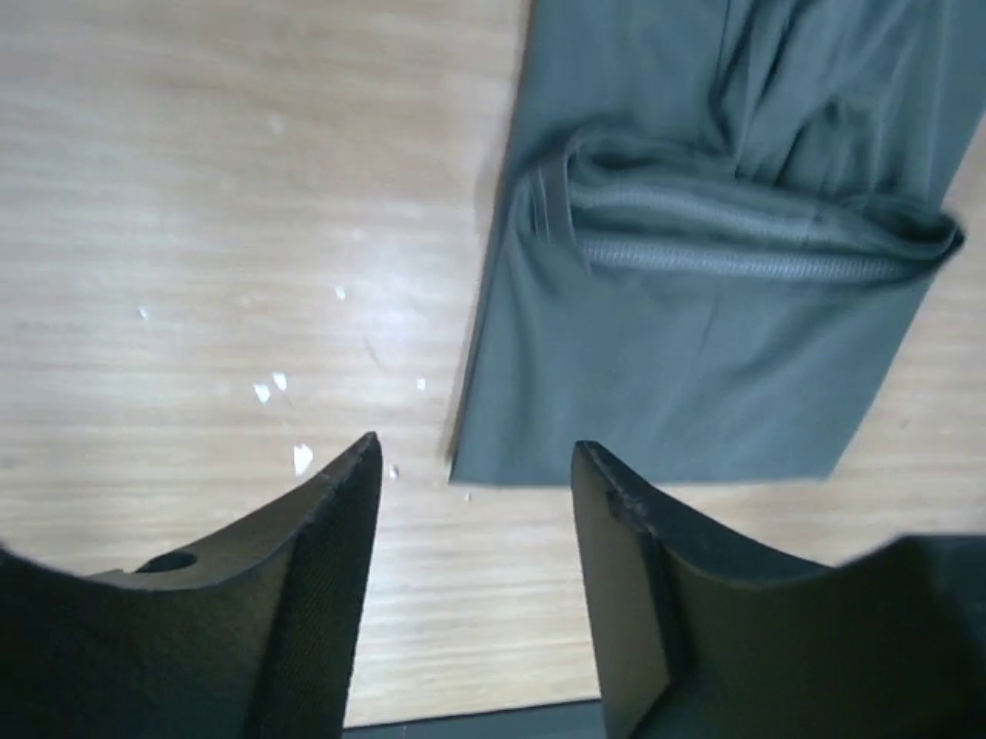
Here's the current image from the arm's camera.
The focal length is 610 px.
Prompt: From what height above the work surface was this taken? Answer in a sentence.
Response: The camera is at 25.9 centimetres.

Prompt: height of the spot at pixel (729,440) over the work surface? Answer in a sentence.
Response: Its height is 0.0 centimetres.

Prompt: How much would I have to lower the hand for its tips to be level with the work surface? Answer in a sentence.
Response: The tips are 13.9 centimetres up.

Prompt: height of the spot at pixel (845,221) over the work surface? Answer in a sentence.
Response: Its height is 1.9 centimetres.

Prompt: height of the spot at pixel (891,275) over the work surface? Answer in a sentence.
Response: Its height is 2.1 centimetres.

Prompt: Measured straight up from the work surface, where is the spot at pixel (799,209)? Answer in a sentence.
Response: Its height is 1.9 centimetres.

